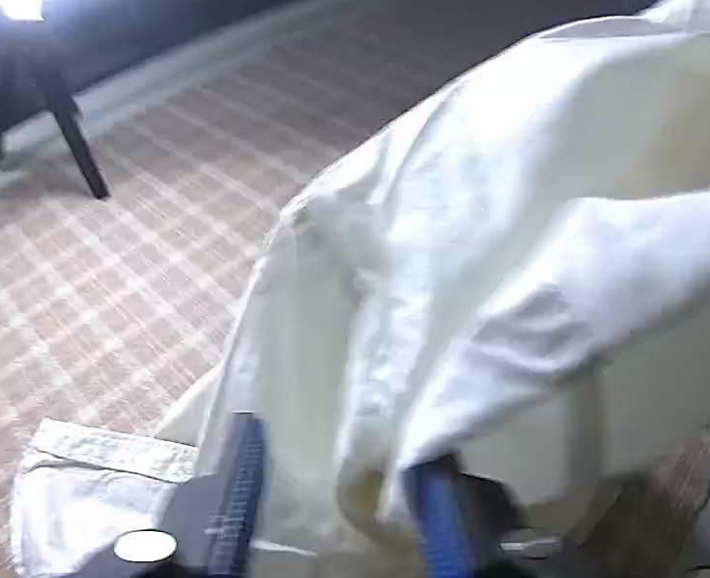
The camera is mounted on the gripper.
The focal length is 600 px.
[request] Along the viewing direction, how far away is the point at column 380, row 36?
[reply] 0.848 m or so.
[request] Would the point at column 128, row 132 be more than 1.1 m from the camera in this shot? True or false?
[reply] False
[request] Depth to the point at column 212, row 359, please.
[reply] Depth: 0.459 m.
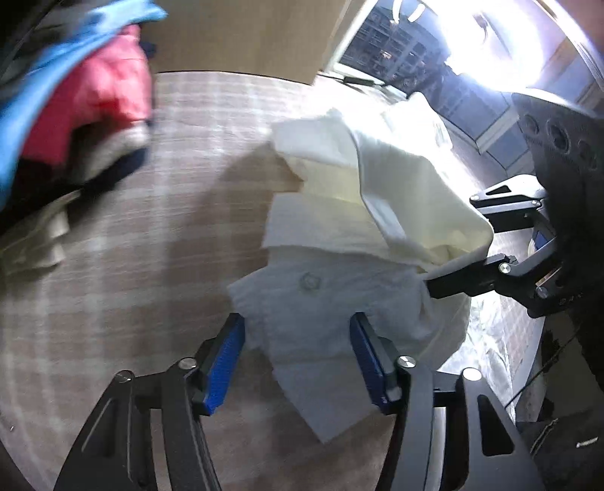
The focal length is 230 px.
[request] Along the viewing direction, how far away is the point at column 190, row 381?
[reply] 0.064 m or so.
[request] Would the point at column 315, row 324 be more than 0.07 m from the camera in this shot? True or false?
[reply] True
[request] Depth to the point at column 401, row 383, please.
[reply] Depth: 0.068 m.
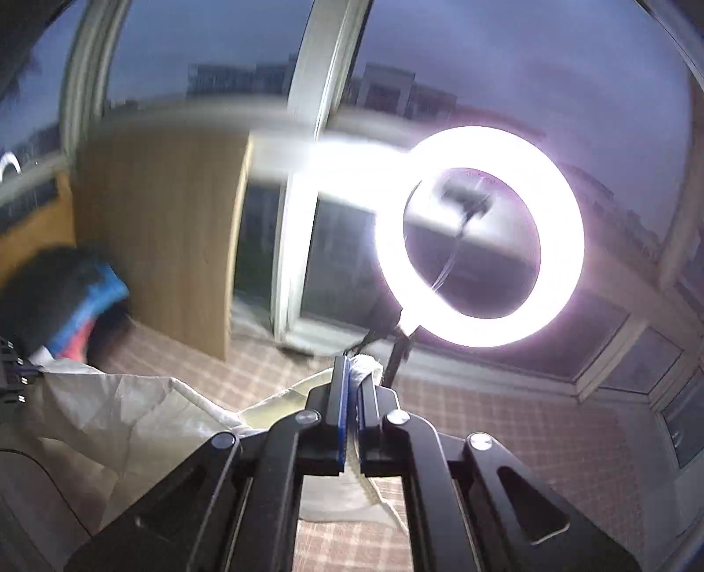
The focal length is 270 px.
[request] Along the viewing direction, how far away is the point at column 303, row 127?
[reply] 0.315 m or so.
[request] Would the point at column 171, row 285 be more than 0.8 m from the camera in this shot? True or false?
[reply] False
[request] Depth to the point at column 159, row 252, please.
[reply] Depth: 0.386 m.
